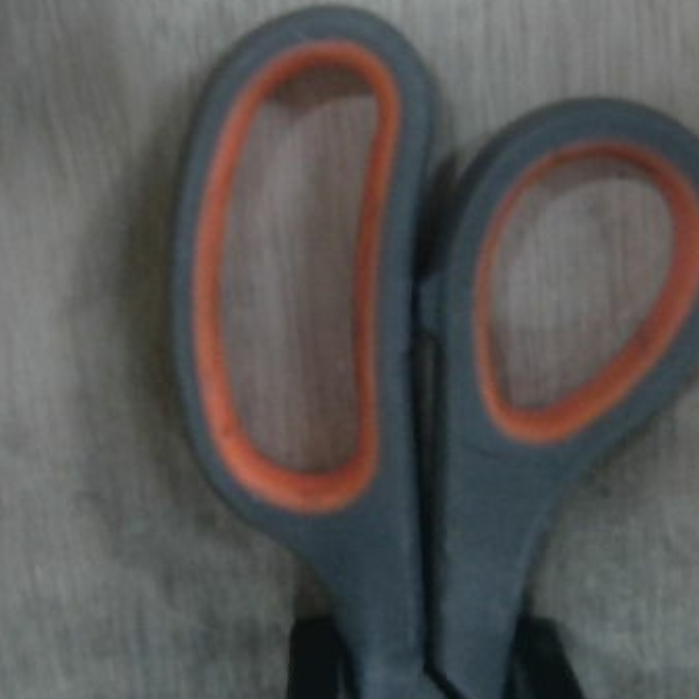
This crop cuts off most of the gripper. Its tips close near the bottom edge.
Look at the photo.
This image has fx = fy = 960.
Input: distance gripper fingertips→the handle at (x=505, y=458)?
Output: 2.0 in.
